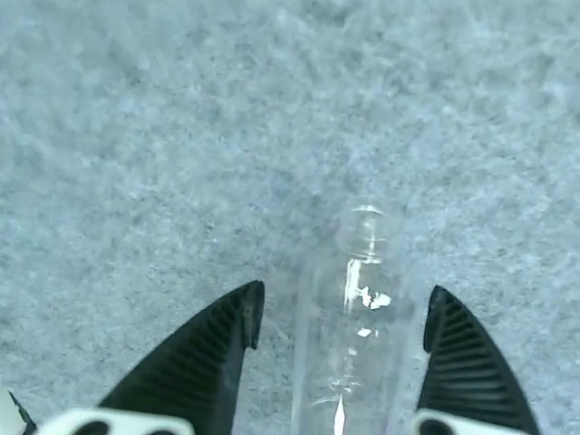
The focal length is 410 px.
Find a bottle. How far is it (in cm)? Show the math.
Pixel: (355, 317)
Endpoints: (297, 314), (413, 320)
Size in pixels = sqrt((413 - 297)**2 + (320 - 314)**2) = 116 px
True size ~ 4.6 cm
Distance = focal length * true size / size in pixels = 410 * 4.6 / 116 = 16.3 cm
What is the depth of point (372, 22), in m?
0.12
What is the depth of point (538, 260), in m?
0.14
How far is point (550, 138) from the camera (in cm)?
12.5
